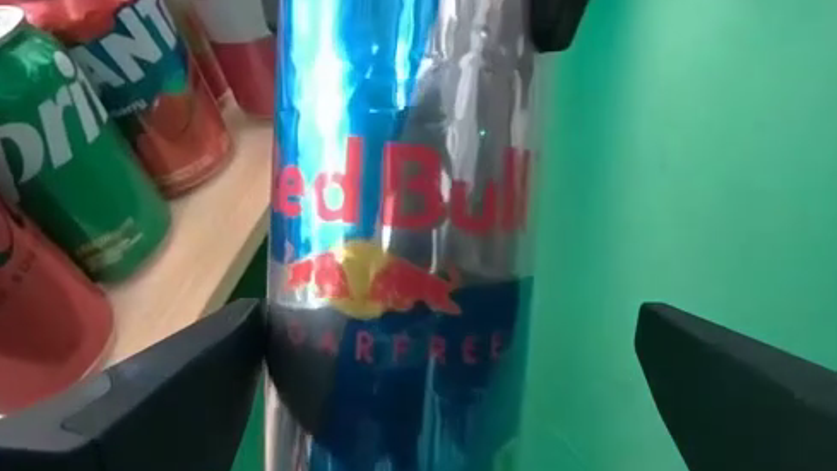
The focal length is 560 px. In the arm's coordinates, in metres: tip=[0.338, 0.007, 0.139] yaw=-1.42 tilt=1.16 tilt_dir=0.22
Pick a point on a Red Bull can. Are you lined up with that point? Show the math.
Red Bull can: at (406, 131)
Going straight down, the gripper lands at: (453, 324)
Offset right in the picture ≈ -0.003 m
Offset up in the picture ≈ 0.002 m
Picture right, in the arm's axes = (cos(yaw), sin(yaw)) = (cos(-1.42), sin(-1.42)) = (0.150, -0.989)
Picture up, in the arm's axes = (-sin(yaw), cos(yaw)) = (0.989, 0.150)
Move = offset right * picture right + offset up * picture up = -0.003 * (0.150, -0.989) + 0.002 * (0.989, 0.150) = (0.002, 0.003) m
Goal = tip + move = (0.338, 0.007) + (0.002, 0.003) = (0.340, 0.010) m
Length of the move = sqrt(0.002^2 + 0.003^2) = 0.004 m
Lined up (within 0.02 m)? 0.004 < 0.02, so yes
